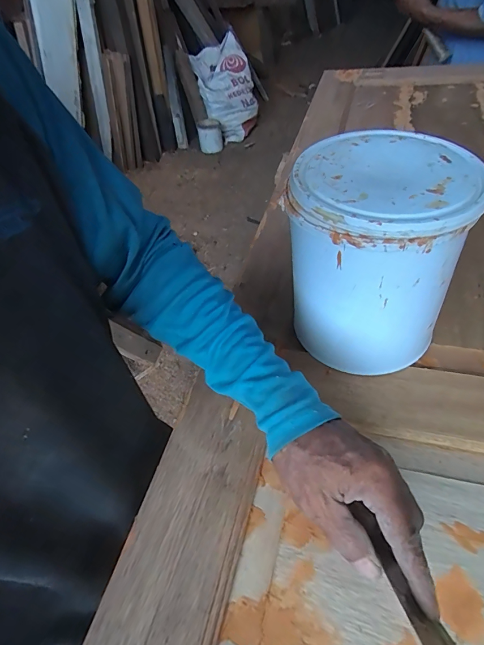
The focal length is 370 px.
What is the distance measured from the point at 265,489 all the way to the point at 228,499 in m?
0.04

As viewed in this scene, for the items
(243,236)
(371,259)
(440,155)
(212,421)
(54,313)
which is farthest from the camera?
(243,236)

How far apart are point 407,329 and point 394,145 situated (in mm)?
185

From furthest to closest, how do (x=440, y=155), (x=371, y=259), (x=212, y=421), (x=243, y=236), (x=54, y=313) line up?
(x=243, y=236) → (x=212, y=421) → (x=440, y=155) → (x=371, y=259) → (x=54, y=313)

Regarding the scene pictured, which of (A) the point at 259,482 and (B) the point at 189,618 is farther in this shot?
(A) the point at 259,482

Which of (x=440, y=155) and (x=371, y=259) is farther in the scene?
(x=440, y=155)

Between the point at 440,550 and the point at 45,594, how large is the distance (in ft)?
1.10

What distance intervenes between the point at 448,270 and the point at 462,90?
97.4 cm

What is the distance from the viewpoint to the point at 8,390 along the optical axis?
0.23m

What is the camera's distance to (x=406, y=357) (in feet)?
1.31

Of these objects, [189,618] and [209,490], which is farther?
[209,490]

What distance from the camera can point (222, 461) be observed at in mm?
385

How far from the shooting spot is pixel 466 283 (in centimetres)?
50.5

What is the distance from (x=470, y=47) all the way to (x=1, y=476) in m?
1.72

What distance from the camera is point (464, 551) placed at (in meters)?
0.30

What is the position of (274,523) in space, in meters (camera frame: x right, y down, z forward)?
(0.033, 0.192, 0.352)

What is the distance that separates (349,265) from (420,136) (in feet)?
0.57

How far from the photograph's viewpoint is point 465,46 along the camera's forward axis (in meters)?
1.21

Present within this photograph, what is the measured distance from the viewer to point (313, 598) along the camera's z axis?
303 mm

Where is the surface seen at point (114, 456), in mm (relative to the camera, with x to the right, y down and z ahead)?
(-112, 119, 339)

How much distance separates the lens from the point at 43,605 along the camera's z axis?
0.33 meters

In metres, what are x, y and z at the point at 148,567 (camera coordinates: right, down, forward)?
(-0.082, 0.218, 0.337)

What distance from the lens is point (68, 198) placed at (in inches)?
10.47
